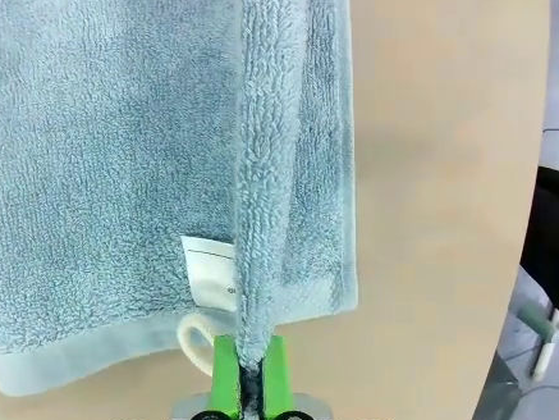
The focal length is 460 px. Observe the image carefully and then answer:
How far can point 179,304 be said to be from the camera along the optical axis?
0.182 meters

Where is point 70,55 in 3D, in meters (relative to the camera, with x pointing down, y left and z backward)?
(-0.057, 0.074, -0.150)

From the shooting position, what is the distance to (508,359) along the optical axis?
152.7 centimetres

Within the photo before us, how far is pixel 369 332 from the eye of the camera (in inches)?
8.53

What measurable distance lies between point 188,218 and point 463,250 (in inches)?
5.31

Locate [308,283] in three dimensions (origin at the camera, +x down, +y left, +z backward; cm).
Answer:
(3.1, -1.3, -19.5)

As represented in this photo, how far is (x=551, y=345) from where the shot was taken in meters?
1.485

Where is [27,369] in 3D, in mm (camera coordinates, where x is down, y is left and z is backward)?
(66, 106, -167)

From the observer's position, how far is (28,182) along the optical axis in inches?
6.14

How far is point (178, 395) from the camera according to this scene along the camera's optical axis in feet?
0.654

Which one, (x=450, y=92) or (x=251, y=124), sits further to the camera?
(x=450, y=92)

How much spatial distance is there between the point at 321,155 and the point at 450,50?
7.8 centimetres

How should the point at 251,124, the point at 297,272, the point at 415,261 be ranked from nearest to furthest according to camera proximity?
the point at 251,124 → the point at 297,272 → the point at 415,261

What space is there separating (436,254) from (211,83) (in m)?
0.130

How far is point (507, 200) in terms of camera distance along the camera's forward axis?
218 millimetres

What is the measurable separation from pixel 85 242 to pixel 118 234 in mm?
13

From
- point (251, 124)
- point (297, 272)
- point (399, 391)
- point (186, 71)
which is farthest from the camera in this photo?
point (399, 391)

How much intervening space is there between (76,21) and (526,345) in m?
1.802

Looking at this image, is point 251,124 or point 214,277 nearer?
point 251,124

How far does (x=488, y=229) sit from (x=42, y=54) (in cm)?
21.4

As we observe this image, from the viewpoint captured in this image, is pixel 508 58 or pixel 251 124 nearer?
pixel 251 124

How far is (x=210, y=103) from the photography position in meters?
0.166

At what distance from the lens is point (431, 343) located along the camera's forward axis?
230mm
